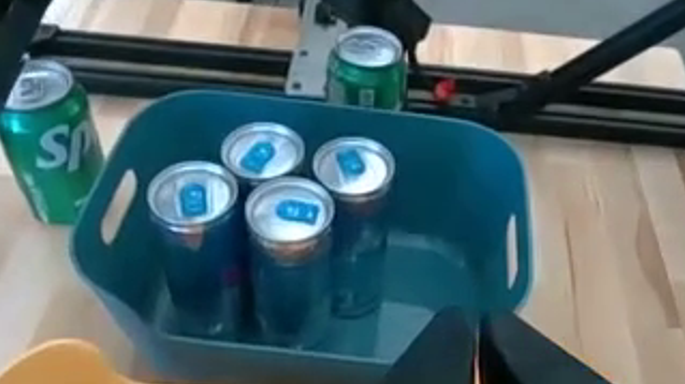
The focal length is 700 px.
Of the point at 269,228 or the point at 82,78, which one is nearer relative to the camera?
the point at 269,228

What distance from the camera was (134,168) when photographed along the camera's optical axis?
1.634 feet

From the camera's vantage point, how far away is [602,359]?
50.2cm

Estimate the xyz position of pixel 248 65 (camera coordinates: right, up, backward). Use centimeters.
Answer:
(-9.3, 12.7, -71.8)

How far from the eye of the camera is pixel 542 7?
2477mm

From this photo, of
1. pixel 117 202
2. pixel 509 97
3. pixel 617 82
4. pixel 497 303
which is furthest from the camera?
pixel 617 82

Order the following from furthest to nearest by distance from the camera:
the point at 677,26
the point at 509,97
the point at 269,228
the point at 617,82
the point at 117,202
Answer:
the point at 617,82, the point at 509,97, the point at 677,26, the point at 117,202, the point at 269,228

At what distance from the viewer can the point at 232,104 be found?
52.0 cm

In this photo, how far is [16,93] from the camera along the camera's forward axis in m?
0.50

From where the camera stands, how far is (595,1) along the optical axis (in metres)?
2.52

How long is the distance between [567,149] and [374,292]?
27.6 centimetres

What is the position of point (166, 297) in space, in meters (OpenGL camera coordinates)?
(-0.125, -0.076, -0.515)

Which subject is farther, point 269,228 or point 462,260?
point 462,260

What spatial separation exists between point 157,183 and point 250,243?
66 millimetres

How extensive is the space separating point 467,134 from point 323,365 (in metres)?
0.20

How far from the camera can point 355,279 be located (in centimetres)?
48.8

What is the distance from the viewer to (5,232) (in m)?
0.57

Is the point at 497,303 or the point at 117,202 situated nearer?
the point at 497,303

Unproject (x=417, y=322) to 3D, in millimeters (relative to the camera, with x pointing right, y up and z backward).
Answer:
(57, -99, -518)

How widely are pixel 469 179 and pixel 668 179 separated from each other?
0.25 m

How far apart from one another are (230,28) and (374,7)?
0.758 ft

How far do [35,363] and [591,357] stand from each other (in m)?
0.37

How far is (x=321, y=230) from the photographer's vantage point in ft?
1.34
